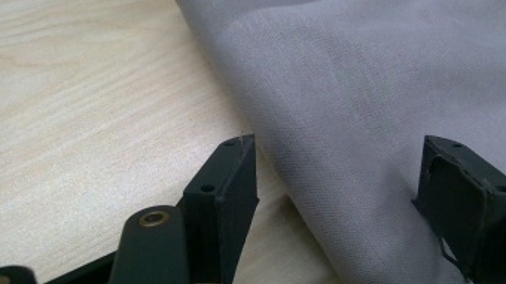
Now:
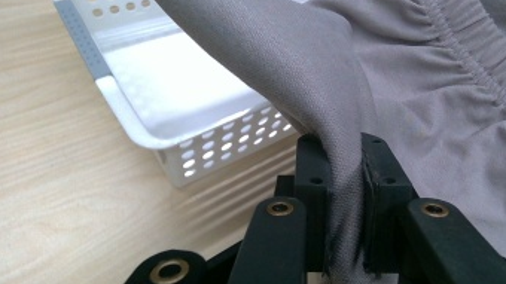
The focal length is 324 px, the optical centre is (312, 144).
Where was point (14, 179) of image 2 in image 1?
out of view
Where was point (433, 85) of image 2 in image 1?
moved
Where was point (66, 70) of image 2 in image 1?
out of view
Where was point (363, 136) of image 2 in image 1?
moved
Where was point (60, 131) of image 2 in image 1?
out of view
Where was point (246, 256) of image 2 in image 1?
on the gripper
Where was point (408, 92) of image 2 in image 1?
moved
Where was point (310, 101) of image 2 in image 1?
moved
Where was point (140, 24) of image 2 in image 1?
out of view
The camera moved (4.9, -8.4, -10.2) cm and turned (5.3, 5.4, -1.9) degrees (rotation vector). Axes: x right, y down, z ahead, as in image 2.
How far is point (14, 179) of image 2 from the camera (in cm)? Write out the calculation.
Match in image 1: out of view, so can't triangulate
Depth ≈ 23.5 cm
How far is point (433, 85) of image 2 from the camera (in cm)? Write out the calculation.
Match in image 1: it moved, so can't triangulate
Depth ≈ 19.1 cm
